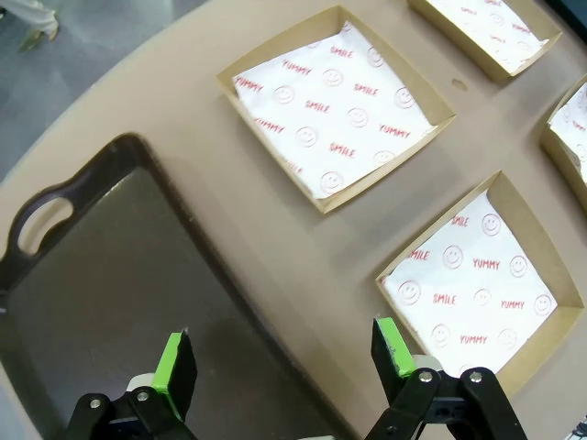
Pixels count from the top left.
The z-distance from the camera to the spot at pixel (203, 284) is 25 cm.
Weighing the spot at pixel (158, 113) against the spot at pixel (318, 308) for camera distance, the nearer is the spot at pixel (318, 308).
Looking through the camera, the box near (334, 105) is about 26 cm away.
